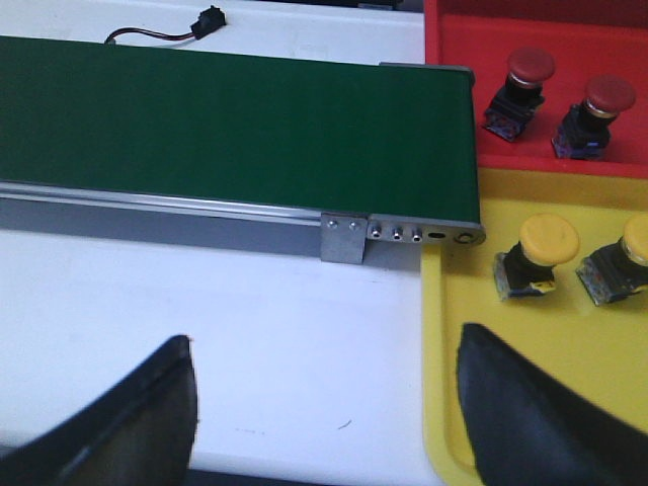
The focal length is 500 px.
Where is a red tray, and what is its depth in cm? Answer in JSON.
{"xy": [594, 37], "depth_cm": 53.9}
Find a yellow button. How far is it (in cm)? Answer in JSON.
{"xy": [550, 240], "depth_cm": 32.7}
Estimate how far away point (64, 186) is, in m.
0.354
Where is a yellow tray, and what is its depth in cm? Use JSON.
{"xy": [590, 346], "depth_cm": 36.6}
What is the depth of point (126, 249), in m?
0.408
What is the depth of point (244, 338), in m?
0.369
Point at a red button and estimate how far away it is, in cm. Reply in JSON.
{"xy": [532, 65], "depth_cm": 40.8}
